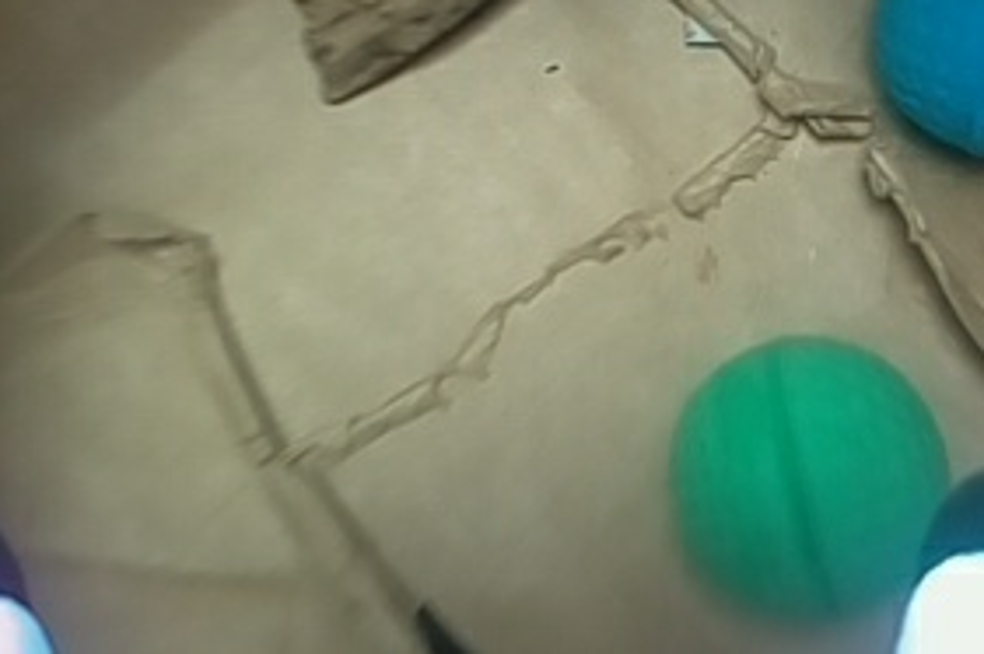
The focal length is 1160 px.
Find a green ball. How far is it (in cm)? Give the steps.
Location: (807, 452)
Edge pixels: (810, 340), (810, 617)
Span in the image = 617 − 340 = 277 px
Actual span ≈ 3.9 cm
Distance from the camera = focal length × actual span ÷ span in the image = 1160 × 3.9 ÷ 277 = 16.3 cm
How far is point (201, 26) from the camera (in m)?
0.20
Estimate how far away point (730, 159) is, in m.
0.20
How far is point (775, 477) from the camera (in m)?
0.16
